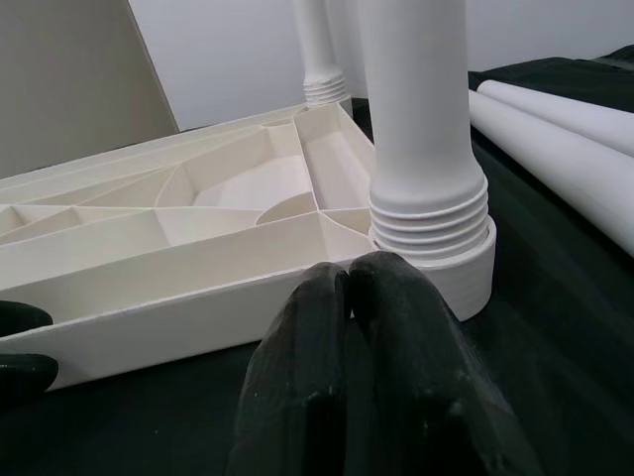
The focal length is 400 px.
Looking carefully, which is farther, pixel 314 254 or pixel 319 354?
pixel 314 254

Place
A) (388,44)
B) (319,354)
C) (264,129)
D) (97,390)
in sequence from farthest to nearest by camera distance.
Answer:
(264,129)
(97,390)
(388,44)
(319,354)

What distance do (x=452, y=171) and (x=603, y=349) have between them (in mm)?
88

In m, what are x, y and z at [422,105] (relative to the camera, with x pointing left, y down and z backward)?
(-0.037, -0.045, -0.142)

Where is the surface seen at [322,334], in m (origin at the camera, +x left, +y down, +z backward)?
(-0.001, 0.016, -0.064)

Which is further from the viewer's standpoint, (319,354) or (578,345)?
(578,345)

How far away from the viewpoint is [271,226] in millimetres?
202

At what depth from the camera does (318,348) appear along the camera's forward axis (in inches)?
2.43

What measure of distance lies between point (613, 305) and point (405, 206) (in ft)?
0.32

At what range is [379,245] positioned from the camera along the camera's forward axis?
17.3 centimetres

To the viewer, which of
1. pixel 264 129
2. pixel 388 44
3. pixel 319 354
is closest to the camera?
pixel 319 354

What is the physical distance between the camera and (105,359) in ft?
0.60

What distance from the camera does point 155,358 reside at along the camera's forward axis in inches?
7.29

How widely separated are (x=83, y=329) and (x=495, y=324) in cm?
17.6

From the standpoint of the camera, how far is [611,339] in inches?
6.00

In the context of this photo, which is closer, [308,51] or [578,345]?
[578,345]

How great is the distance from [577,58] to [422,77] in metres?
0.54

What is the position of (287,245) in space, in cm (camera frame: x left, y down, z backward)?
(1.5, 0.7, -20.3)

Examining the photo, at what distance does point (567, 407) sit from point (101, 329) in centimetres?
18.3

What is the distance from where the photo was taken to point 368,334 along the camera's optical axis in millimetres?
80

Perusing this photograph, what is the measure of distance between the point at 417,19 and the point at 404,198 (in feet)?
0.20

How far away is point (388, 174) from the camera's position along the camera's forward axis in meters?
0.16

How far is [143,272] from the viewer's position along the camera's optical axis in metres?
0.21
